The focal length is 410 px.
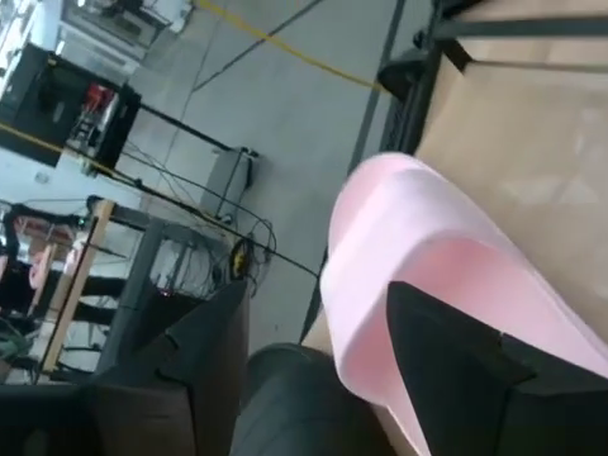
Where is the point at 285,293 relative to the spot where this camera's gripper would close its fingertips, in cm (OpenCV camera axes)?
(-9.9, 30.6, 193.6)

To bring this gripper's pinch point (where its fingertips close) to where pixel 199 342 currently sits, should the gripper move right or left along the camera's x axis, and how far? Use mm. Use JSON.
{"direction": "left", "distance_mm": 23}

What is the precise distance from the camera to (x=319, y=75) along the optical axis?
2512 millimetres

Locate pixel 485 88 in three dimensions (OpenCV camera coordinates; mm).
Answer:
(124, -96, 286)

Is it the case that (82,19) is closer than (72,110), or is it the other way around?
(72,110)

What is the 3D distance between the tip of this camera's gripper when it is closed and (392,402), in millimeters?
109

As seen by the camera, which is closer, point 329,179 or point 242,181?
point 329,179

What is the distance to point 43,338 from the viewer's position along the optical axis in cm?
221.6

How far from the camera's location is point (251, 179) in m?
2.78

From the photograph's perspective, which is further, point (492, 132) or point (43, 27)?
point (43, 27)

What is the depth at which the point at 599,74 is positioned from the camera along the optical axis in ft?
0.76

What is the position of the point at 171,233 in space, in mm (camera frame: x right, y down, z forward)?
(-859, 37, 2613)

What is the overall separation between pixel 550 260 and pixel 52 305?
2609mm

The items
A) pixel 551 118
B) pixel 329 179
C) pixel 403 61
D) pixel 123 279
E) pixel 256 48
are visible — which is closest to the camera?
pixel 551 118

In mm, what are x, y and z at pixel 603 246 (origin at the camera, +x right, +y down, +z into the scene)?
(142, 9, 200)

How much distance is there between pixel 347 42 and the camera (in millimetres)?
2389

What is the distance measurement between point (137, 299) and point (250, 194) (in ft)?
3.17

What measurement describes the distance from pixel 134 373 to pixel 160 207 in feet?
9.41

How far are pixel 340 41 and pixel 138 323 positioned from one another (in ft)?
6.61

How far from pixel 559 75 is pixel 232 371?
10.44 inches

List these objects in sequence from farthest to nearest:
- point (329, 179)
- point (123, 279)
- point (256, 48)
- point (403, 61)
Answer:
point (256, 48), point (123, 279), point (329, 179), point (403, 61)

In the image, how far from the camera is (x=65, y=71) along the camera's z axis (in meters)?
2.15

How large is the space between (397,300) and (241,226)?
2.62 m

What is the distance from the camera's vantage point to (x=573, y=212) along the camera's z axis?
0.22 m

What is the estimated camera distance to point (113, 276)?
246.7 centimetres

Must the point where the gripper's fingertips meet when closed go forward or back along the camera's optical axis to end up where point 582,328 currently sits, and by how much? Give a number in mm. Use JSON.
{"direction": "forward", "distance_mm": 48}

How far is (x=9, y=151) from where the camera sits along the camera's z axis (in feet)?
6.92
